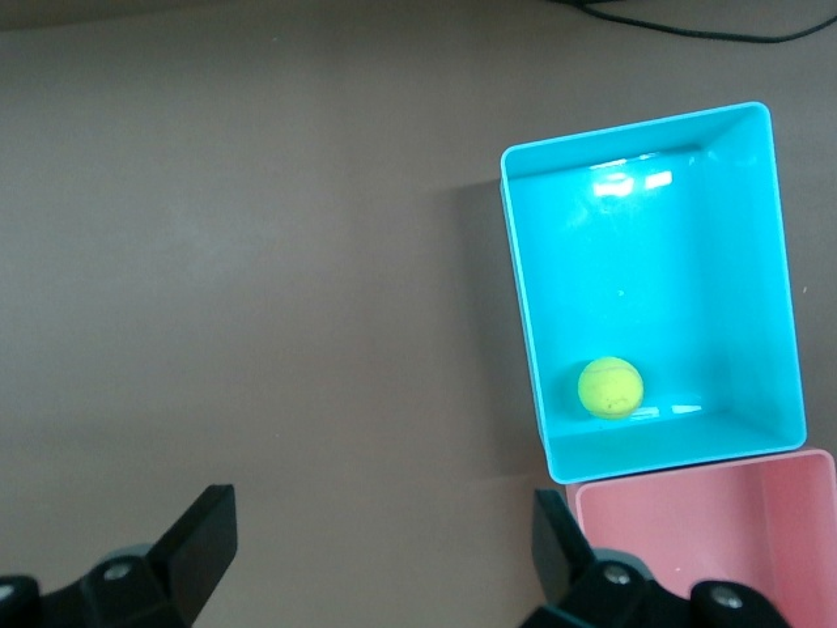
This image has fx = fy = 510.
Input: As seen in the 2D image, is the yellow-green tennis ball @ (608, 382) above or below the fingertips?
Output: In the 2D image, the yellow-green tennis ball @ (608, 382) is above the fingertips.
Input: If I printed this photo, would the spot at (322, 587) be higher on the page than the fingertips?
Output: No.
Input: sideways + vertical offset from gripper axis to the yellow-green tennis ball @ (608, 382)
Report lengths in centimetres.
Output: You'd move 20.3 cm right and 4.8 cm down.
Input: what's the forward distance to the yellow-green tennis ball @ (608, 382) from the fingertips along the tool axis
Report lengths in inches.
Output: The yellow-green tennis ball @ (608, 382): 13.5 in.
